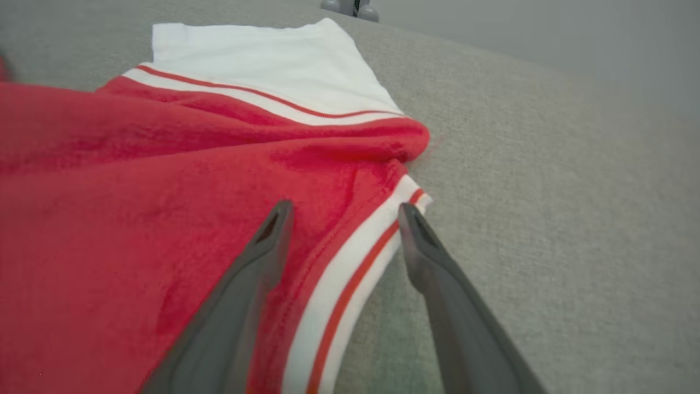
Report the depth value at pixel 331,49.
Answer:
The estimated depth of pixel 331,49 from the camera is 18.9 centimetres.
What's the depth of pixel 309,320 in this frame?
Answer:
Seen from the camera, pixel 309,320 lies at a depth of 8.6 centimetres.
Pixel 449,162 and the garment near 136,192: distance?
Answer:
The distance separating pixel 449,162 and the garment near 136,192 is roughly 14.8 centimetres.
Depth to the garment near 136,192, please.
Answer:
The z-distance from the camera to the garment near 136,192 is 10.5 centimetres.
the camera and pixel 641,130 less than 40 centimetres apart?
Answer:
Yes
